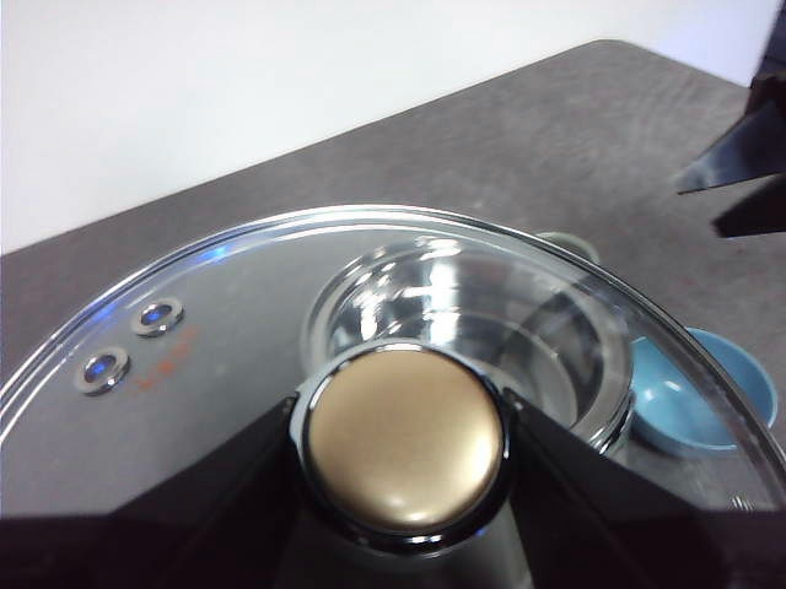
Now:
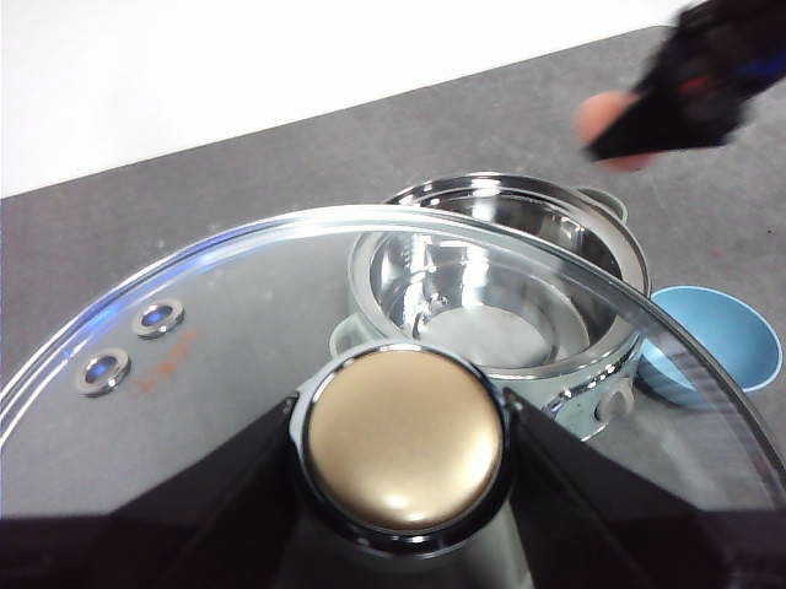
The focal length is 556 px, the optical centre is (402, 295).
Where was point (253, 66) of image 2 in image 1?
[186, 119]
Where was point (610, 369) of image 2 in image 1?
[603, 448]
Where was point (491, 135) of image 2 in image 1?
[445, 170]
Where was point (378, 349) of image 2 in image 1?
moved
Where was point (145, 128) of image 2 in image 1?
[72, 195]
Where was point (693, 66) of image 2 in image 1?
moved
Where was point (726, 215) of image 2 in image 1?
[693, 237]
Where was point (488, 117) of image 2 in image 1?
[439, 150]
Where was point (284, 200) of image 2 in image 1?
hidden
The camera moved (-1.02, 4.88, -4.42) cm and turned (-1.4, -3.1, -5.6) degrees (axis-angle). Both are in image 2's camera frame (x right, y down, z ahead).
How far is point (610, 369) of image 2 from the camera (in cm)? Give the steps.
In image 1: (603, 448)
Lens distortion: small
Without the rotation = (603, 448) rotated by (1.4, 3.1, 5.6) degrees = (621, 457)
Disparity in y = 457 − 369 = 88 px
Pixels from centre = 457 − 295 = 162 px
Depth = (focal length × move down − pixels from centre × move ahead) / disparity = (556 × 4.88 − 162 × (-4.42)) / 88 = (2713.28 − (-716.04)) / 88 = 3429.32 / 88 = 39.0 cm
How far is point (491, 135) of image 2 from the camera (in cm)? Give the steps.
In image 1: (445, 170)
Lens distortion: small
Without the rotation = (445, 170) rotated by (1.4, 3.1, 5.6) degrees = (489, 161)
Disparity in y = 161 − 135 = 26 px
Pixels from centre = 161 − 295 = -134 px
Depth = (focal length × move down − pixels from centre × move ahead) / disparity = (556 × 4.88 − (-134) × (-4.42)) / 26 = (2713.28 − 592.28) / 26 = 2121 / 26 = 81.6 cm
